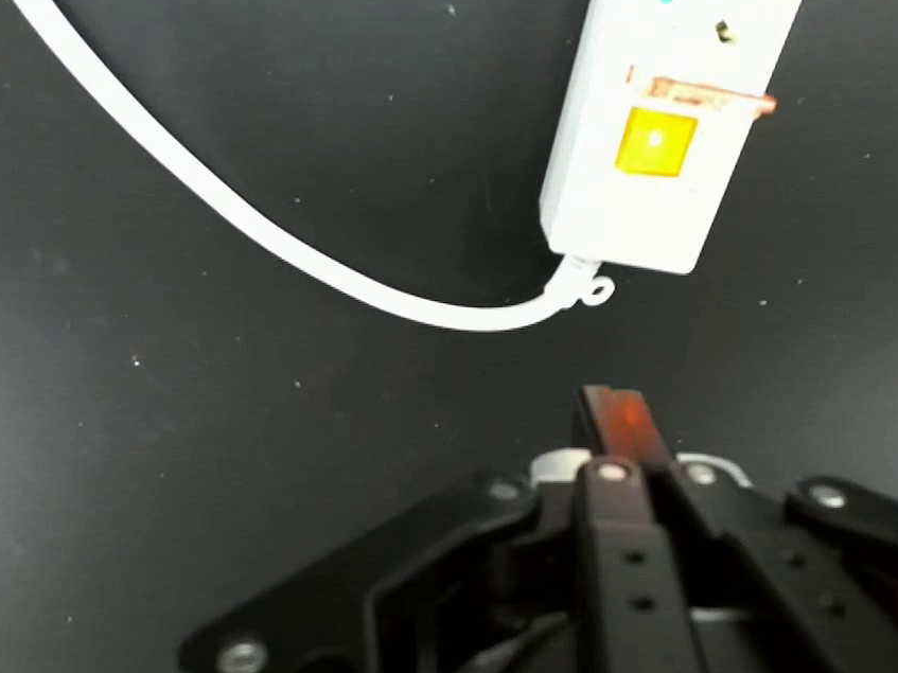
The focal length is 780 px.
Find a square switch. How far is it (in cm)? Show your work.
Position in the image: (657, 141)
Edges: (623, 134), (686, 154)
Size in pixels = sqrt((686 - 623)^2 + (154 - 134)^2) = 66 px
Physical size ≈ 2.0 cm
Distance = focal length * physical size / size in pixels = 780 * 2.0 / 66 = 23.6 cm
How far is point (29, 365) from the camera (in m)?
0.319
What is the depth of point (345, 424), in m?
0.340
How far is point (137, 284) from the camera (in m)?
0.299
